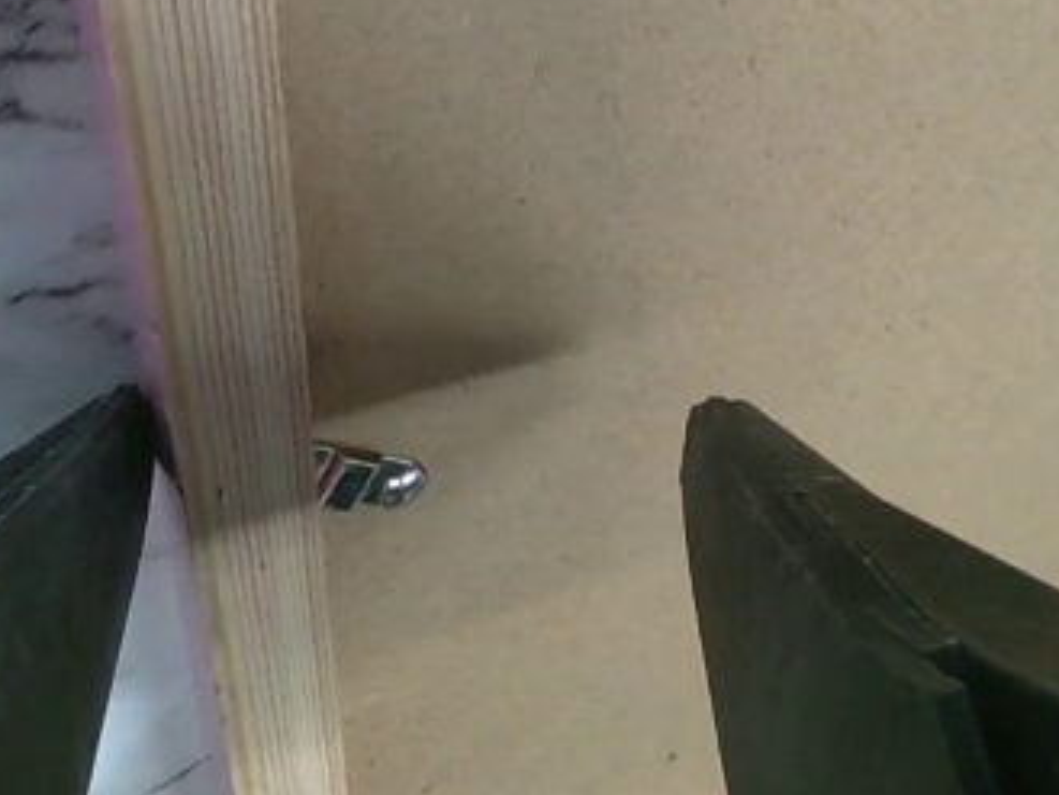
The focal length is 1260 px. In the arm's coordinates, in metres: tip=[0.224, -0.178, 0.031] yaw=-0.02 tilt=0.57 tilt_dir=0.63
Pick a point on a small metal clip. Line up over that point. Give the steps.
Small metal clip: at (355, 474)
Going straight down, the gripper lands at: (371, 358)
Offset right in the image ≈ -0.004 m
Offset up in the image ≈ -0.016 m
Image right, in the arm's axes = (cos(yaw), sin(yaw)) = (cos(-0.02), sin(-0.02)) = (1.000, -0.020)
Image up, in the arm's axes = (-sin(yaw), cos(yaw)) = (0.020, 1.000)
Move = offset right × image right + offset up × image up = -0.004 × (1.000, -0.020) + (-0.016) × (0.020, 1.000) = (-0.004, -0.016) m
Target = tip + move = (0.224, -0.178) + (-0.004, -0.016) = (0.220, -0.194) m
Length of the move = √((-0.004)² + (-0.016)²) = 0.016 m
Already lined up (within 0.02 m)? 0.016 < 0.02, so yes
